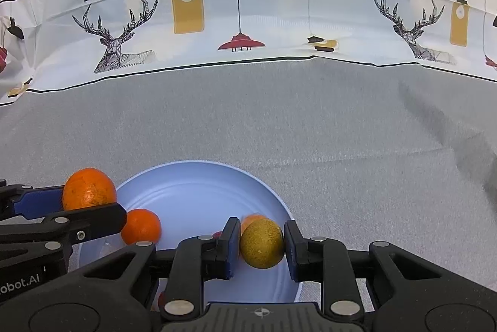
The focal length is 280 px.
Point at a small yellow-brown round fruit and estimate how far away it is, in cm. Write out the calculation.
Pixel: (262, 243)
Endpoints: (255, 220), (267, 268)
Apparent span = √((267 − 255)² + (268 − 220)²) = 49 px
True span ≈ 2.4 cm
Depth = focal length × true span ÷ apparent span = 280 × 2.4 ÷ 49 = 13.7 cm
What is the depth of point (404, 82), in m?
0.409
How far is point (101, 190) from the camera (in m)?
0.152
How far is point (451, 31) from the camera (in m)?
0.517
